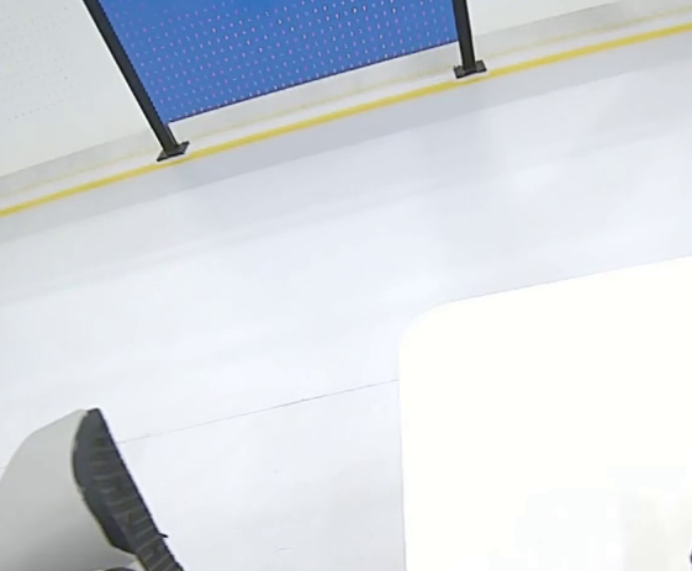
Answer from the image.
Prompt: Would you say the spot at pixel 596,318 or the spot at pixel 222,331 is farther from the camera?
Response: The spot at pixel 222,331.

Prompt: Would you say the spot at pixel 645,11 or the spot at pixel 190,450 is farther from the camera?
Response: The spot at pixel 645,11.

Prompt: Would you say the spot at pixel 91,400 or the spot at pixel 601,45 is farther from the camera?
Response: The spot at pixel 601,45.

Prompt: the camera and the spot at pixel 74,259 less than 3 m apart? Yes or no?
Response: Yes.

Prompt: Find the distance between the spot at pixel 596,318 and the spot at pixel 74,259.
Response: About 2.29 m.

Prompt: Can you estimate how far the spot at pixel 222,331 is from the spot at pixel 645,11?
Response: About 2.27 m.

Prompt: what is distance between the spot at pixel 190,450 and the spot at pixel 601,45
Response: About 2.41 m.

